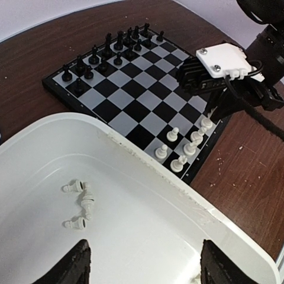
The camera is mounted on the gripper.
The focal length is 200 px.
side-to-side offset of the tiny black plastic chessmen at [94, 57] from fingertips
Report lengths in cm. 9.2 cm to the left
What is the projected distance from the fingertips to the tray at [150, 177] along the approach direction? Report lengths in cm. 10.8 cm
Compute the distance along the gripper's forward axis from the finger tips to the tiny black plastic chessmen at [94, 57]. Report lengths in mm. 290 mm
